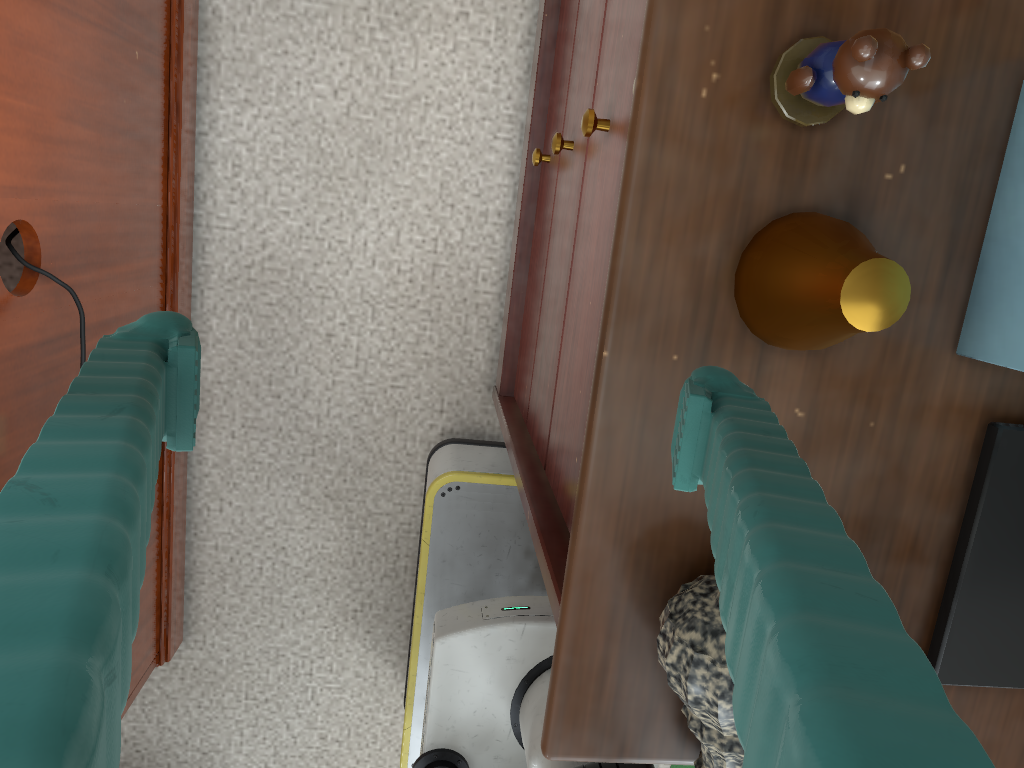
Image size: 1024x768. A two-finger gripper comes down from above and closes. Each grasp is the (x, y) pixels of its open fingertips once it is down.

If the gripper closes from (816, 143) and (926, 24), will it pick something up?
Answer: Yes

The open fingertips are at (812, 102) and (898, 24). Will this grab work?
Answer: Yes

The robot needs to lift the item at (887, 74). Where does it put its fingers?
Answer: [[847, 13], [872, 130]]

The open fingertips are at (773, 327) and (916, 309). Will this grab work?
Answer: Yes

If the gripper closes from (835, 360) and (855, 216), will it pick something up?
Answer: Yes

